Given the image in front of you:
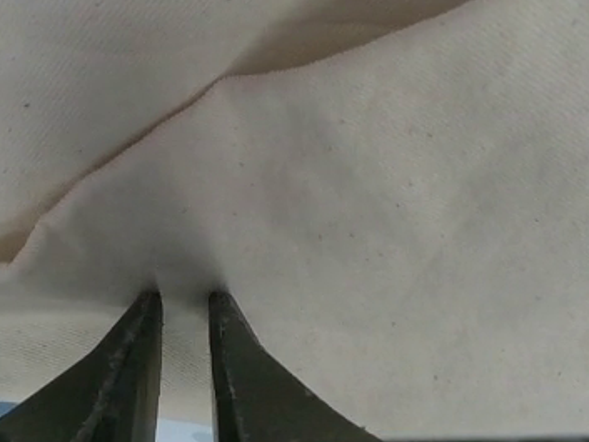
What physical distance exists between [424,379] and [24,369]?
101 mm

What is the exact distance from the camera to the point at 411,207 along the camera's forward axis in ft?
0.43

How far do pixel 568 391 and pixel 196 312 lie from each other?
0.333 ft

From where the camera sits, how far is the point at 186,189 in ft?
0.40

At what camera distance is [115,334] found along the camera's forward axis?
11.2 cm

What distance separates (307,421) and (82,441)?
0.087 ft

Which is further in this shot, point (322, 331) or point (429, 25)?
point (322, 331)

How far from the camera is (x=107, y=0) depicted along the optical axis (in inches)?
3.75

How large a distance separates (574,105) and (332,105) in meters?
0.04

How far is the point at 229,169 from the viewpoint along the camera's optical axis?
120 mm

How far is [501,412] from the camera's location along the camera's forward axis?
0.18 metres

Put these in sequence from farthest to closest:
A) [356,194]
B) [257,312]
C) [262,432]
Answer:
[257,312] > [356,194] > [262,432]

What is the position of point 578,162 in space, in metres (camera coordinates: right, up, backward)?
(0.052, 0.011, -0.126)

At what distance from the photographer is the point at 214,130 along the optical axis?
0.11 meters

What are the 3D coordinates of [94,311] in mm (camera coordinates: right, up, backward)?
(-44, -20, -141)

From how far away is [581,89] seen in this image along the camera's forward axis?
0.377ft

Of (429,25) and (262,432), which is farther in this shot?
(429,25)
